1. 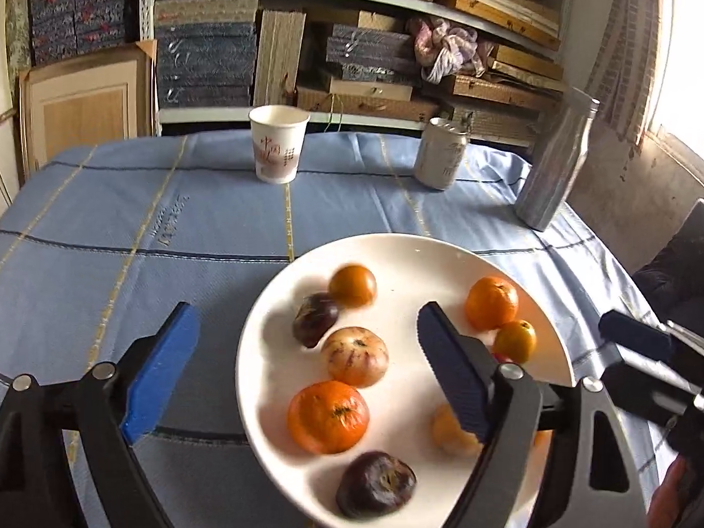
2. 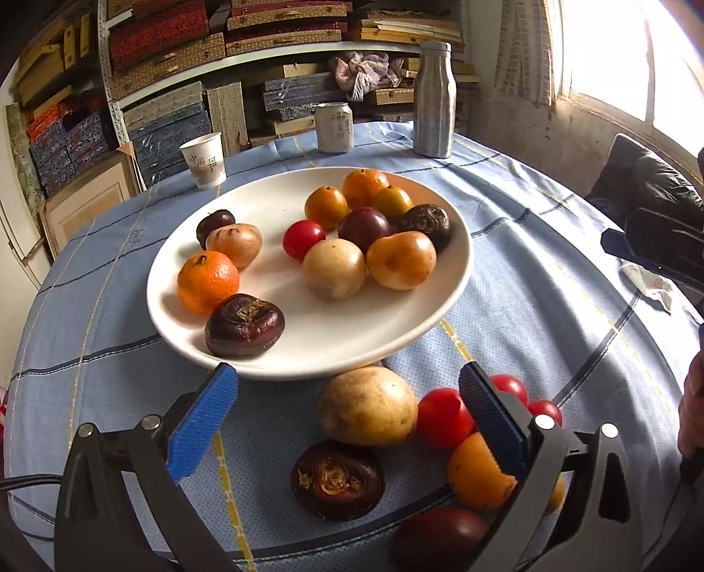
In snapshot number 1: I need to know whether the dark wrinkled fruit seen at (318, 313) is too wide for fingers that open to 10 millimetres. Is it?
yes
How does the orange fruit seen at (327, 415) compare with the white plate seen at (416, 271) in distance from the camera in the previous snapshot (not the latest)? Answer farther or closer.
closer
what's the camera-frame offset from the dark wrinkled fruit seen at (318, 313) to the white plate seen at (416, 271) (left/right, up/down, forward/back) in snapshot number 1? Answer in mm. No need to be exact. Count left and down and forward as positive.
[-93, -14, 79]
